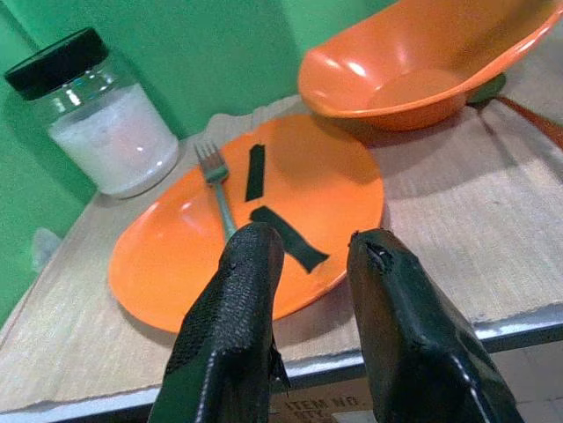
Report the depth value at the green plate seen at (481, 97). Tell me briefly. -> I can't tell, because I don't see any green plate.
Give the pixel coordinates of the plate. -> (325, 172)
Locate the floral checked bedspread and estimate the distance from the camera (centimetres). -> I can't find the floral checked bedspread in this picture.
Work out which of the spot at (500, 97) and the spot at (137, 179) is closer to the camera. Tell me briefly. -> The spot at (500, 97) is closer to the camera.
